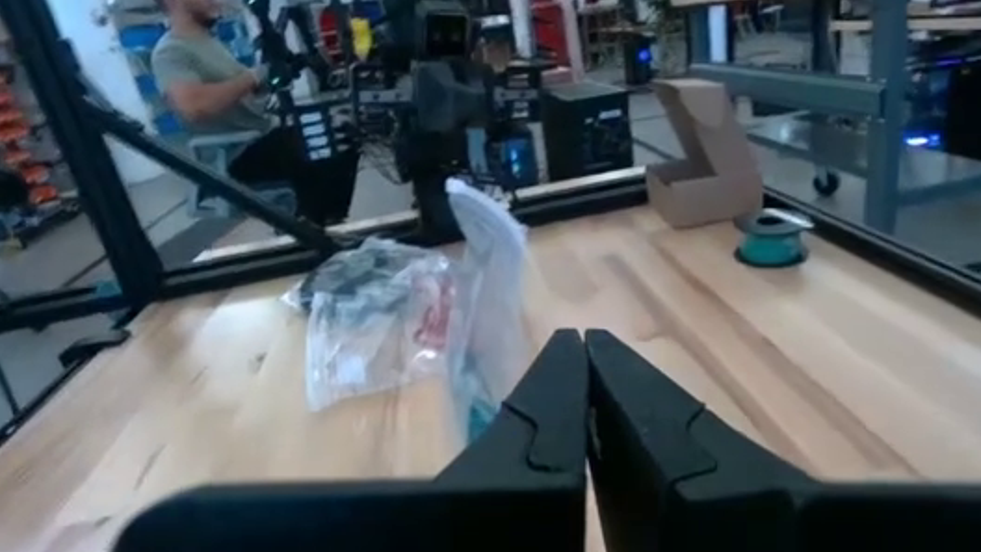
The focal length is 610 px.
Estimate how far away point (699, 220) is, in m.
0.67
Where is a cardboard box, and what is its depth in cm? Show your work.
Pixel: (701, 186)
Edges: (693, 80), (708, 222)
Apparent size = √((708 − 693)² + (222 − 80)²) = 143 px
Real size ≈ 15.4 cm
Depth = focal length × real size / apparent size = 610 × 15.4 / 143 = 65.7 cm
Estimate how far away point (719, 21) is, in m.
2.59
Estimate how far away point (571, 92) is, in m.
2.31
